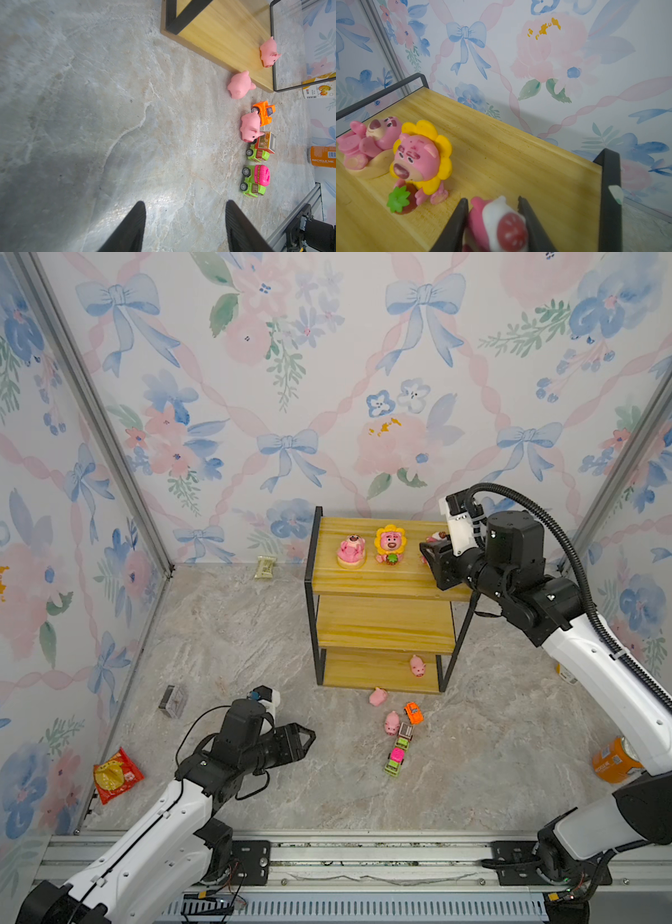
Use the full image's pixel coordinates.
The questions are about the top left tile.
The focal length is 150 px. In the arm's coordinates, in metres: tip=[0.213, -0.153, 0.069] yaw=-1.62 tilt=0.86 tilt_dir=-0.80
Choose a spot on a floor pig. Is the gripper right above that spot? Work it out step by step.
Floor pig: at (249, 127)
Spot straight below the gripper: (144, 187)
Gap right in the picture ~ 0.170 m
Gap up in the picture ~ 0.061 m
Picture right, in the arm's axes = (cos(yaw), sin(yaw)) = (cos(-1.62), sin(-1.62)) = (-0.049, -0.999)
Picture up, in the arm's axes = (-sin(yaw), cos(yaw)) = (0.999, -0.049)
Move = gap right * picture right + gap up * picture up = 0.170 * (-0.049, -0.999) + 0.061 * (0.999, -0.049) = (0.053, -0.173) m
Target = tip + move = (0.213, -0.153) + (0.053, -0.173) = (0.266, -0.326) m
Length of the move = sqrt(0.053**2 + (-0.173)**2) = 0.181 m
Lined up (within 0.02 m)? 0.181 >= 0.02, so no
